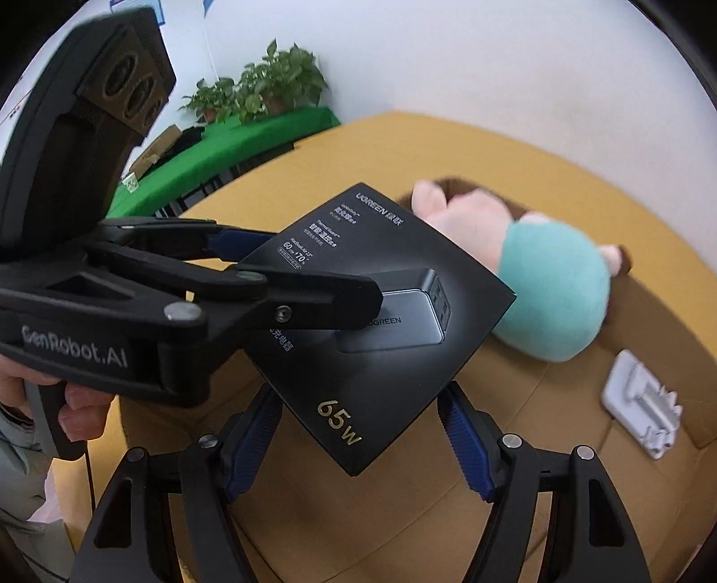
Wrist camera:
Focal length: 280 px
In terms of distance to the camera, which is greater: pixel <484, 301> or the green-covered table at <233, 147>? the green-covered table at <233, 147>
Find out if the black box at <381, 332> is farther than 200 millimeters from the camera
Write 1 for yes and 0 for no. 0
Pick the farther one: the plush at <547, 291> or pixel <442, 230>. pixel <442, 230>
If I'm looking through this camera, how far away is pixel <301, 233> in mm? ~126 millimeters
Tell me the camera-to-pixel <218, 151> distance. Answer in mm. ~768 millimeters
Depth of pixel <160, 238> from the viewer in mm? ~101 millimeters
